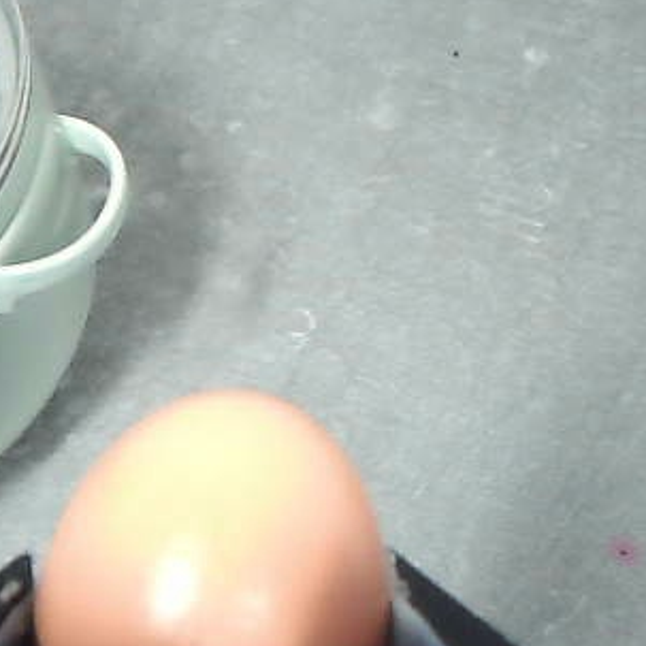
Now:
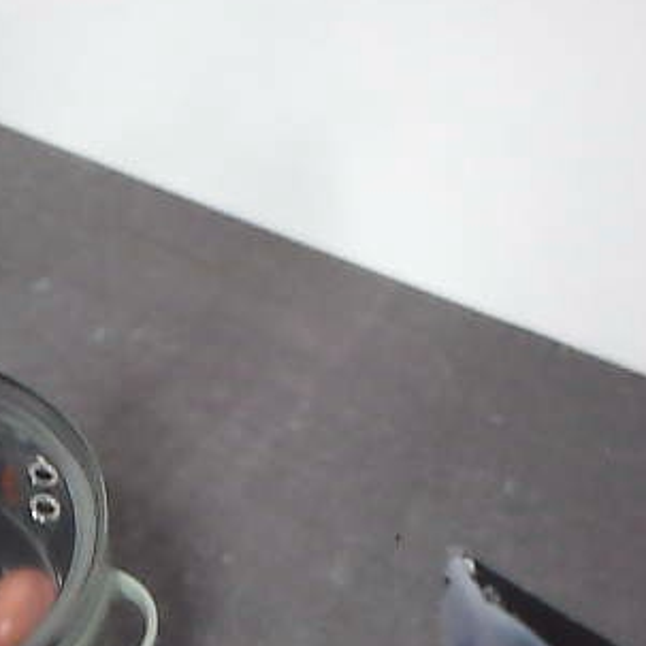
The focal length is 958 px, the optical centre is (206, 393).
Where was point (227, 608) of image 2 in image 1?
[242, 185]
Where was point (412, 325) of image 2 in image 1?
out of view
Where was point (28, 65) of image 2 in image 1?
out of view
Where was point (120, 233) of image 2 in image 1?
out of view
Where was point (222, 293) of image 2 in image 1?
out of view
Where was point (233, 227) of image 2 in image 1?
out of view
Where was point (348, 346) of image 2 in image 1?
out of view
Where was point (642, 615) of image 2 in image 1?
out of view
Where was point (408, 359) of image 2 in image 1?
out of view
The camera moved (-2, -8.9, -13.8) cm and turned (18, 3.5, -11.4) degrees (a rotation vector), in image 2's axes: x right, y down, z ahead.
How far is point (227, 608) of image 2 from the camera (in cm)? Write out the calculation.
Match in image 1: (242, 185)
Lens distortion: small
Corrected for the turn = (242, 185) rotated by (-18, -3.5, 11.4) degrees = (193, 493)
Shift in y = 493 - 608 = -115 px
Pixels from centre = 493 - 393 = 100 px
Depth = (focal length * move down - pixels from centre * move ahead) / shift = (958 * (-8.9) - 100 * (-13.8)) / (-115) = (-8526.2 - (-1380)) / (-115) = -7146.2 / (-115) = 62.1 cm
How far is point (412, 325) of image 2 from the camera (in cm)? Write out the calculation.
Match in image 1: out of view, so can't triangulate
Depth by eye ~ 85.5 cm
